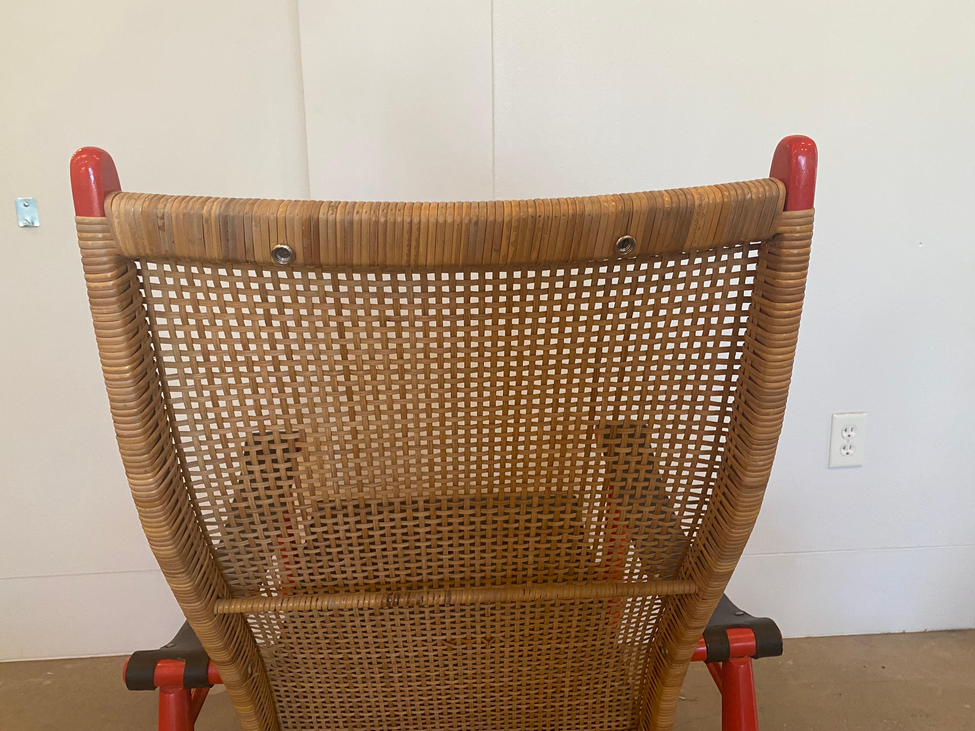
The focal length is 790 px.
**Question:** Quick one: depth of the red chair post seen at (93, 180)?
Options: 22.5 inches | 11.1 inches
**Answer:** 22.5 inches

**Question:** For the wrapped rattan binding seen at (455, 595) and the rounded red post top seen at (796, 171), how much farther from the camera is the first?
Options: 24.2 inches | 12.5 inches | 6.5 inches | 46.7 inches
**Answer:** 6.5 inches

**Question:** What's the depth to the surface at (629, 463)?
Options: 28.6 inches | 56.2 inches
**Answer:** 28.6 inches

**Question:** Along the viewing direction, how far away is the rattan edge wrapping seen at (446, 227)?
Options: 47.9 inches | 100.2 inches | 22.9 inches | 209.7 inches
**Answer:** 22.9 inches

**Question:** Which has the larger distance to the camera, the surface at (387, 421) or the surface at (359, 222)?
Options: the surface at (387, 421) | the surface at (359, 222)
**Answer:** the surface at (387, 421)

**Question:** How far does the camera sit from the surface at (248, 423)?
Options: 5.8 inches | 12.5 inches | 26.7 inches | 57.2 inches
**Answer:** 26.7 inches

